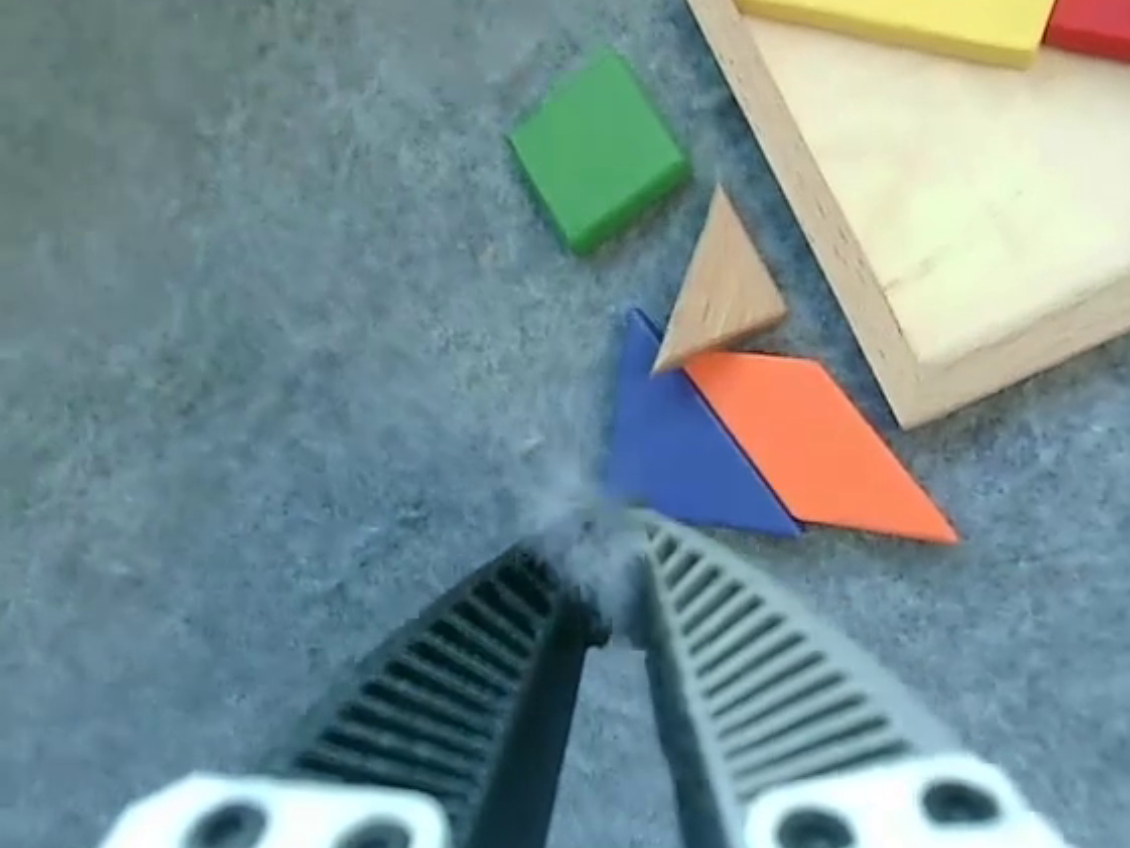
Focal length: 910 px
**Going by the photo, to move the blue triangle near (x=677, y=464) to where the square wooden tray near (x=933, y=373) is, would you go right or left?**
Right

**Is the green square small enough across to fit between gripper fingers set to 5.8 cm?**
Yes

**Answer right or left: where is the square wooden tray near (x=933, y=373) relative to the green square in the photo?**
Right

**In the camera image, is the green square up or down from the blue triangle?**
Up

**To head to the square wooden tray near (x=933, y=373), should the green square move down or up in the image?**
Down

